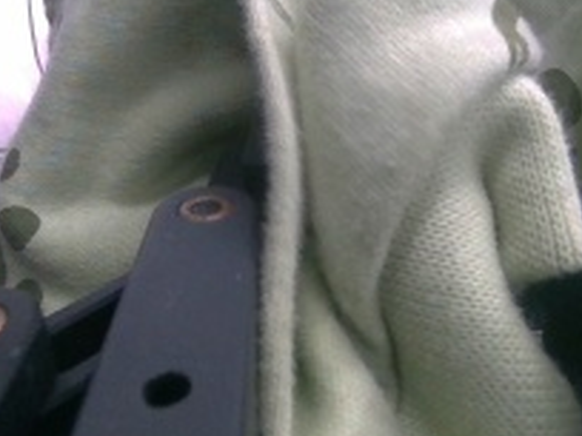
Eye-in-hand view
Out of the surface at (380, 15) and the surface at (21, 44), which one is the farther away? The surface at (21, 44)
Tell me which of the surface at (32, 183) and the surface at (306, 420) is more distant from the lens. The surface at (32, 183)
Need depth of the surface at (4, 52) from the camera. Roughly 1.984 m
